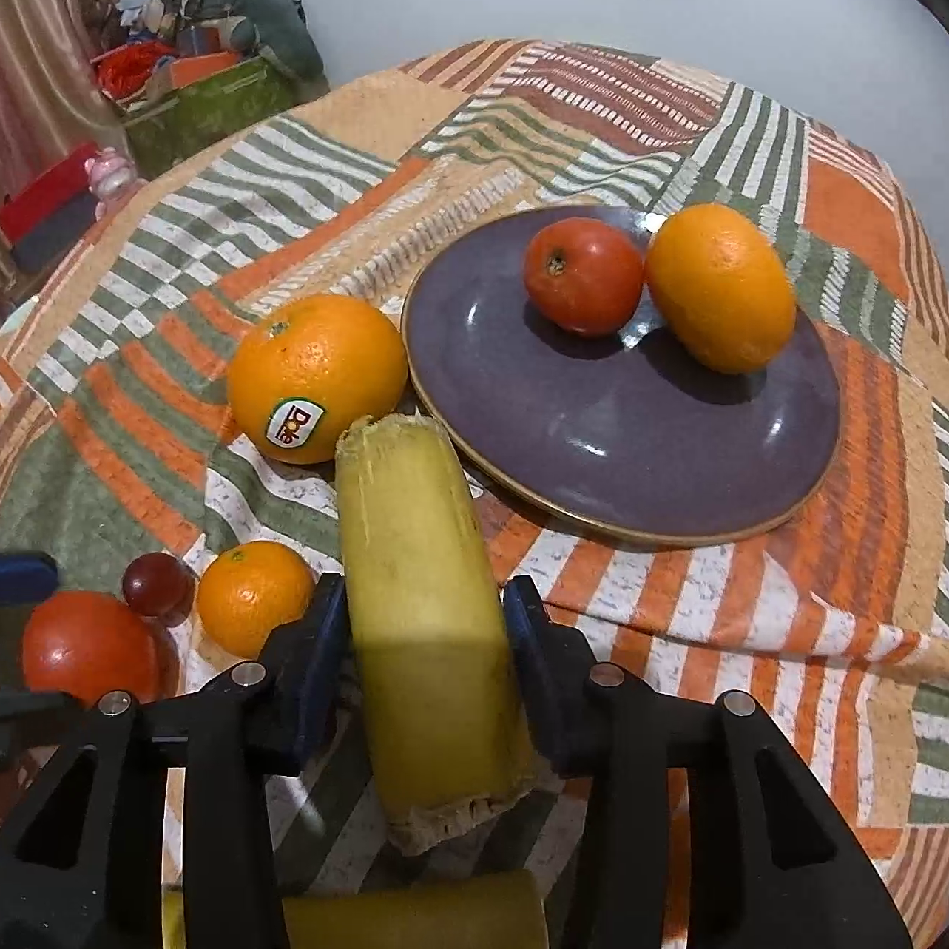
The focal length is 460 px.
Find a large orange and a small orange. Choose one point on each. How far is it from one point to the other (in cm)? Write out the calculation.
Large orange: at (322, 362), depth ≈ 13.0 cm
Small orange: at (257, 586), depth ≈ 10.8 cm
Gap across the image ≈ 6.3 cm
Depth gap = 13.0 - 10.8 = 2.2 cm
Total distance = √(gap across the image² + depth gap²) = √(6.3² + 2.2²) = 6.7 cm
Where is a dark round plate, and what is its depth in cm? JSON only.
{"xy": [618, 433], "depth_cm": 15.2}
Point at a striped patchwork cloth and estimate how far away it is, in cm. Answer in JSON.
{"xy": [240, 225], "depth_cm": 25.4}
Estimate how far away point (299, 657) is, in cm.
8.3
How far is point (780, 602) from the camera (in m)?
0.096
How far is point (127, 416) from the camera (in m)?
0.181
